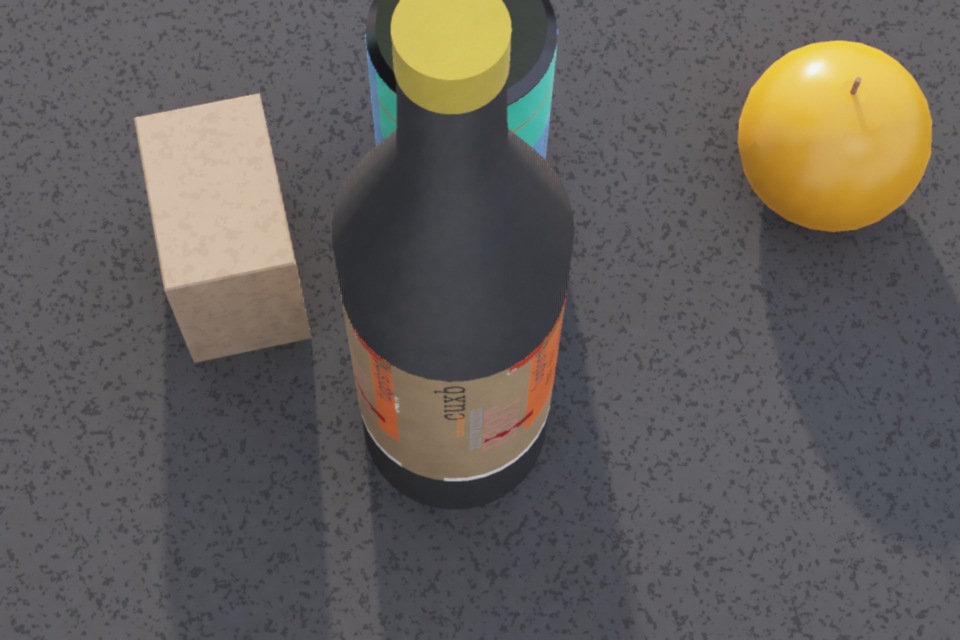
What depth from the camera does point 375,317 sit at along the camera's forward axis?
1.679 ft

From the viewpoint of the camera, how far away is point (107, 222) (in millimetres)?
726

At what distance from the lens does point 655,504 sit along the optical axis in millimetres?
680

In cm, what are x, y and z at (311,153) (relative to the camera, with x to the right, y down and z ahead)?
(-7.5, -7.4, 74.0)

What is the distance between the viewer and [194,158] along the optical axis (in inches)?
25.66

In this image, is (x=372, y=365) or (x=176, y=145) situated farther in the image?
(x=176, y=145)

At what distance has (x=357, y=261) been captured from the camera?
1.655 ft

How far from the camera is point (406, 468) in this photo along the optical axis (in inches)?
25.30

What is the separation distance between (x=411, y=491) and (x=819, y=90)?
0.756ft

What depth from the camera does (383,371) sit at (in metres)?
0.55

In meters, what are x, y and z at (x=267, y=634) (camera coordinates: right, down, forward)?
(-0.084, 0.124, 0.658)

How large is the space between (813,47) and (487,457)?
8.84 inches

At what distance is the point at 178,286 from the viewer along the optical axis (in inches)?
24.85

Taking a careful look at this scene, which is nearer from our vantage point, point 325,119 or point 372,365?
point 372,365

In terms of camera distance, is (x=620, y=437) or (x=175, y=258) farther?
(x=620, y=437)

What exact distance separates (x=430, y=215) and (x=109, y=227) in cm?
29.2

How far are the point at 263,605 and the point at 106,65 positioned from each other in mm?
261
